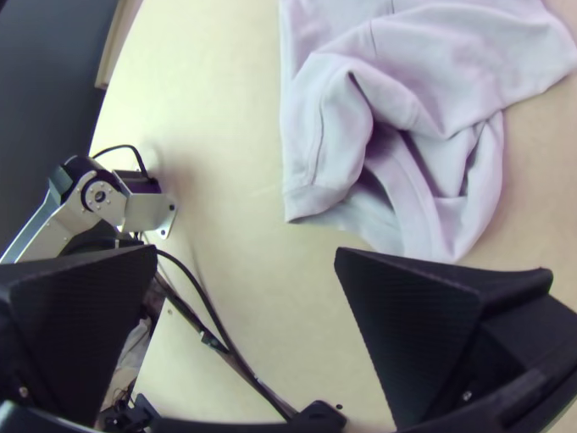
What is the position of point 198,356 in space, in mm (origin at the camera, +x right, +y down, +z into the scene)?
(-112, 191, 345)

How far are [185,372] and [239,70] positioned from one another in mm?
410

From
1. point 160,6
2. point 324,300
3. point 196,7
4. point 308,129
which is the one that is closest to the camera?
point 308,129

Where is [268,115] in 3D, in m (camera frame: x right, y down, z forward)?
(-0.018, -0.097, 0.270)

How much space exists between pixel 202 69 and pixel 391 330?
0.34m

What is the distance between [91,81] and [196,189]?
126.6cm

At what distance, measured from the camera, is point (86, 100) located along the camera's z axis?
1083 millimetres

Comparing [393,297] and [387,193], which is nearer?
[393,297]

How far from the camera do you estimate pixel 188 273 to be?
13.03 inches

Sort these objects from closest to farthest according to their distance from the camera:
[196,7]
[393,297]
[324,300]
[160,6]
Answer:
[393,297], [324,300], [196,7], [160,6]

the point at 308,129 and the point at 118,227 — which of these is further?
the point at 118,227

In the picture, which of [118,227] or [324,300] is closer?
[324,300]

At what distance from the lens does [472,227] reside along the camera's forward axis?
170mm

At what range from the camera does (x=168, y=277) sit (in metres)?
0.36

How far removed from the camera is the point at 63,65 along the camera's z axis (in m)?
0.92

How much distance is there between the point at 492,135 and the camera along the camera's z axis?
0.541ft

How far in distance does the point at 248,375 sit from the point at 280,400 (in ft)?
0.16

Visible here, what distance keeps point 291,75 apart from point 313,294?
18.8cm

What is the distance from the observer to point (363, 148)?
176 millimetres

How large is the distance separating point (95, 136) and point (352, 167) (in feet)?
1.73

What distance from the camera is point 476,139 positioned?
170 mm

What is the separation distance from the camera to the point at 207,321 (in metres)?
0.33

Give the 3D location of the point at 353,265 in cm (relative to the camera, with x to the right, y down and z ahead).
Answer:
(2.3, 1.7, 10.0)
